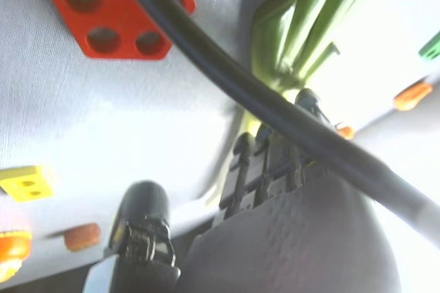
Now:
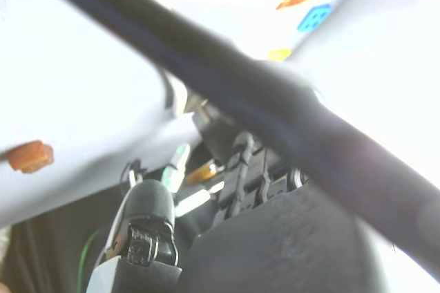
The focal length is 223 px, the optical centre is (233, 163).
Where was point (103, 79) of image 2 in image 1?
[174, 184]
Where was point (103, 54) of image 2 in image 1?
[186, 171]
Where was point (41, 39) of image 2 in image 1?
[158, 165]
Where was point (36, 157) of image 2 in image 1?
[91, 240]
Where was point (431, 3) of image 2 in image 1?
[412, 153]
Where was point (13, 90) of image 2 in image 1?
[114, 191]
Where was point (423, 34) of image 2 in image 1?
[408, 172]
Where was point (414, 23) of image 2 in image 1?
[400, 164]
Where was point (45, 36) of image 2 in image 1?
[163, 164]
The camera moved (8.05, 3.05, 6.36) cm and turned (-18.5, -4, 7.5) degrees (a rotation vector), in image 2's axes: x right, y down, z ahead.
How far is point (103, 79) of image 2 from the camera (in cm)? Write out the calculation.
Match in image 1: (174, 184)
Lens distortion: small
Without the rotation = (174, 184) rotated by (18.5, 4, -7.5) degrees = (188, 118)
Shift in x = 188 − 103 = 85 px
Pixels from centre = 188 − 233 = -45 px
Depth = (focal length × move right − pixels from centre × move ahead) ÷ shift = (223 × 8.05 − (-45) × 6.36) ÷ 85 = (1795.15 − (-286.2)) ÷ 85 = 2081.35 ÷ 85 = 24.5 cm
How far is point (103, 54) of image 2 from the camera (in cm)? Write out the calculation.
Match in image 1: (186, 171)
Lens distortion: small
Without the rotation = (186, 171) rotated by (18.5, 4, -7.5) degrees = (197, 103)
Shift in x = 197 − 103 = 94 px
Pixels from centre = 197 − 233 = -36 px
Depth = (focal length × move right − pixels from centre × move ahead) ÷ shift = (223 × 8.05 − (-36) × 6.36) ÷ 94 = (1795.15 − (-228.96)) ÷ 94 = 2024.11 ÷ 94 = 21.5 cm
